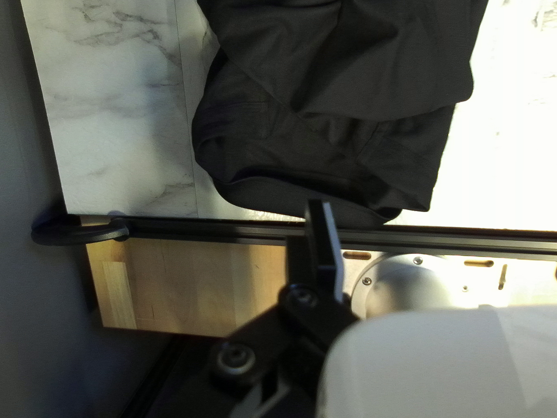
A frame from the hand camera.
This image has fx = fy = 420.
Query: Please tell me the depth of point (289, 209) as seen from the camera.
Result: About 0.398 m.
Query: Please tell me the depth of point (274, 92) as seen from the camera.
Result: About 0.362 m.
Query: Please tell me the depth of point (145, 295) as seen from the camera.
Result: About 0.513 m.
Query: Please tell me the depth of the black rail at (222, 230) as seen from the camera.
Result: About 0.443 m.
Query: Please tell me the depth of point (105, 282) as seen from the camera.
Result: About 0.518 m.
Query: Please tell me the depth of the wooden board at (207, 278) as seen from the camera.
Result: About 0.490 m.
